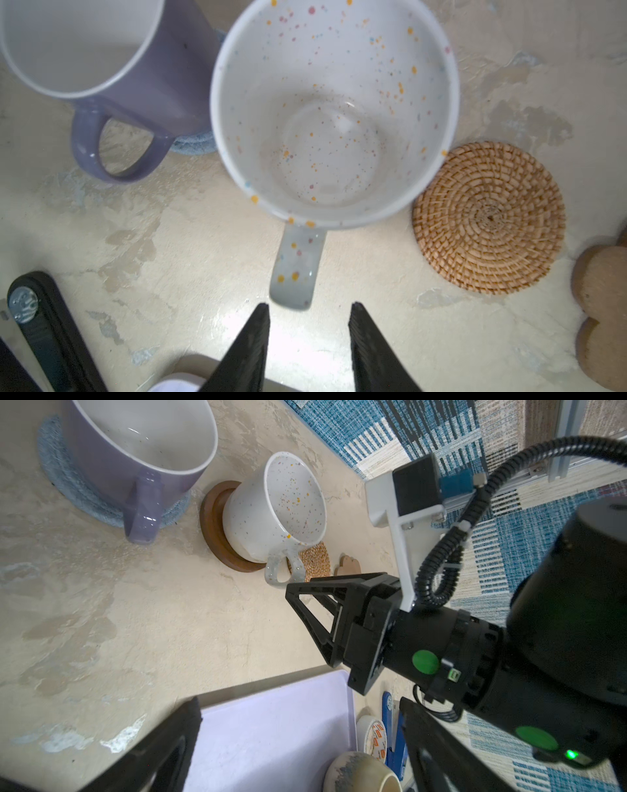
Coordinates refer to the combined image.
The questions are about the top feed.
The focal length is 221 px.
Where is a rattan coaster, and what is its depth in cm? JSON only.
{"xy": [488, 217], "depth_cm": 16.7}
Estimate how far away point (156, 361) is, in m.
0.187
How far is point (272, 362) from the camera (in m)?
0.179
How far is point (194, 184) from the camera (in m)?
0.191
